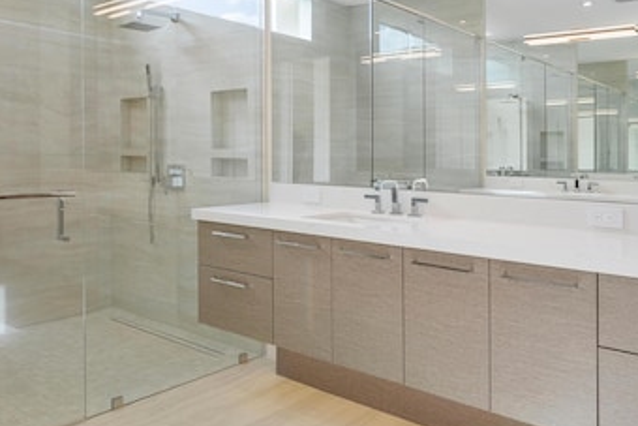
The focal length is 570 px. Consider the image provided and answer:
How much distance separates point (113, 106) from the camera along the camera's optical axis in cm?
281

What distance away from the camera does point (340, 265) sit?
2.23 m

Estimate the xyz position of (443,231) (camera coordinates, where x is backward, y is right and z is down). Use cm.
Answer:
(-204, 45, 6)

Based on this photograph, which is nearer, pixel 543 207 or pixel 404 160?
pixel 543 207

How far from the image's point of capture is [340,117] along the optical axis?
292cm

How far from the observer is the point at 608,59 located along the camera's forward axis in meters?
1.96

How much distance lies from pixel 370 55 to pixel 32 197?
1.70 metres

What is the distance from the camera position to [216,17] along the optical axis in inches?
121

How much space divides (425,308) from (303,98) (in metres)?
1.51

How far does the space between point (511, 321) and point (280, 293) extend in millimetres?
1027

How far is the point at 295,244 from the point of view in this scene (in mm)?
2385

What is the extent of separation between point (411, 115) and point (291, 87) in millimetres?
801

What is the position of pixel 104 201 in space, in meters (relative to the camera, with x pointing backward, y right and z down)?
(-2.80, -1.02, -0.07)

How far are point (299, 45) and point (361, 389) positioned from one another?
178 cm

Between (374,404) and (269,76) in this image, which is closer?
(374,404)

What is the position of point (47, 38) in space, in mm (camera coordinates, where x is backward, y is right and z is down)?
(-2654, -1266, -825)

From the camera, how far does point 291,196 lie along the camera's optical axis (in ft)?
10.3

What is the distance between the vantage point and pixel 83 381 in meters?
2.65

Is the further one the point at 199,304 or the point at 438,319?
the point at 199,304

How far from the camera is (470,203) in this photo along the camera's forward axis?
2434mm

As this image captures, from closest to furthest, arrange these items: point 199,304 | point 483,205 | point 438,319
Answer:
point 438,319, point 483,205, point 199,304

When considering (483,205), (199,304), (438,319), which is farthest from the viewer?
(199,304)

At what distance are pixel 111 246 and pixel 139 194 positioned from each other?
29 cm
